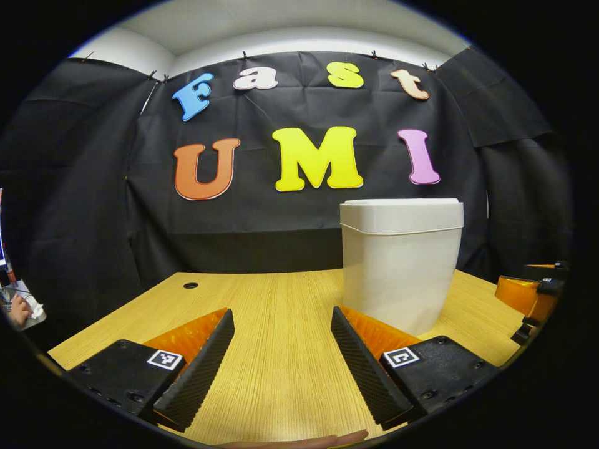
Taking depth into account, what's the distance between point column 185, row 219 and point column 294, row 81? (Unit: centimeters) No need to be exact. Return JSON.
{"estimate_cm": 85}
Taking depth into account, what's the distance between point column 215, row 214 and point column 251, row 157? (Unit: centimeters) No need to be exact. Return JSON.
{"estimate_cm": 28}
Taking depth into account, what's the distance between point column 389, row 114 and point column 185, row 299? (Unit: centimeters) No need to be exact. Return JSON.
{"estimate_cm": 112}
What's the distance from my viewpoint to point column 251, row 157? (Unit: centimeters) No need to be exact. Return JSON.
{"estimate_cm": 70}
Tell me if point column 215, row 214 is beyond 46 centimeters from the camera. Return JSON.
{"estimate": true}
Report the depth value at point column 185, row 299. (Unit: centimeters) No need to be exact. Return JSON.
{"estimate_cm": 45}
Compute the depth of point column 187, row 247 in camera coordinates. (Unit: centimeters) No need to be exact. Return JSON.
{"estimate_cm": 69}
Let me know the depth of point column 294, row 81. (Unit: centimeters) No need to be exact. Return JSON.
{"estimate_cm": 69}
